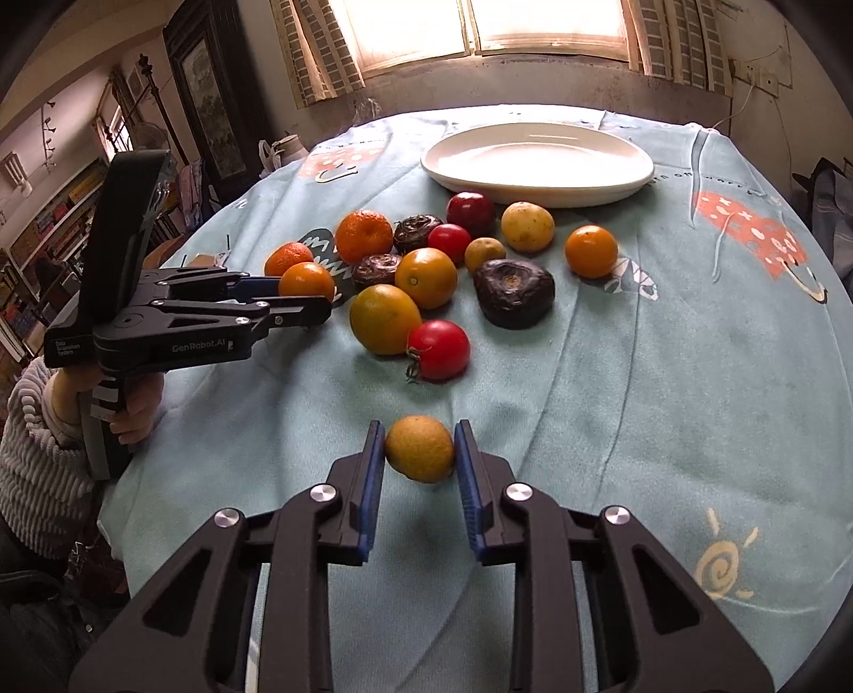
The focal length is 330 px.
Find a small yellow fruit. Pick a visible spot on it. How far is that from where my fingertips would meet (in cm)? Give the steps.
Where the fingertips would meet: pixel (424, 438), depth ≈ 12.9 cm
Small yellow fruit: pixel (420, 449), depth ≈ 11.5 cm
Ahead = object depth - fingertip depth = 11.5 - 12.9 = -1.4 cm
Right of the fingertips ≈ -0.2 cm
Down from the fingertips ≈ 0.0 cm
Straight-line distance = sqrt(ahead^2 + right^2 + down^2) = sqrt((-1.4)^2 + (-0.2)^2 + 0.0^2) = 1.4 cm
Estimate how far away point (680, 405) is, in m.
0.120
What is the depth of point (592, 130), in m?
0.323
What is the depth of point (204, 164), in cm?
146.4
